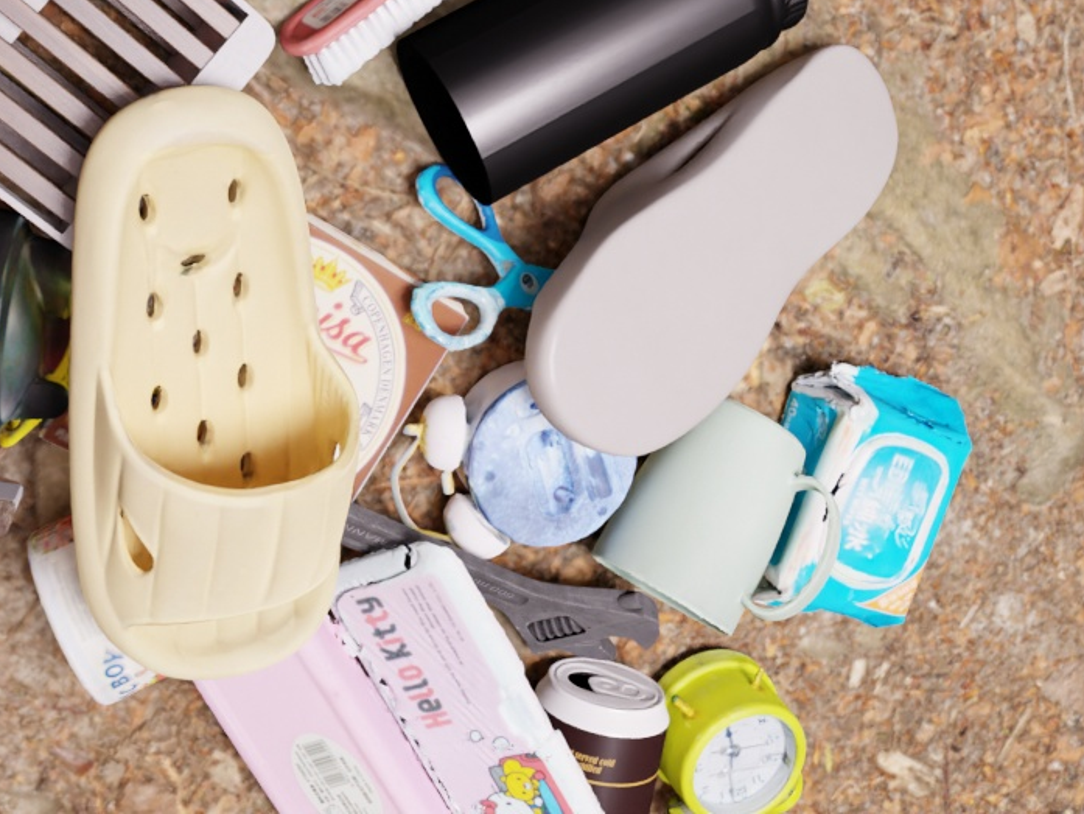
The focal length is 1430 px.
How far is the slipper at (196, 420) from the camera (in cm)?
54.8
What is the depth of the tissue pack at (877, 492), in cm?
77.6
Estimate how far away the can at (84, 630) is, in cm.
64.2
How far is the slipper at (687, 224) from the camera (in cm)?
71.7
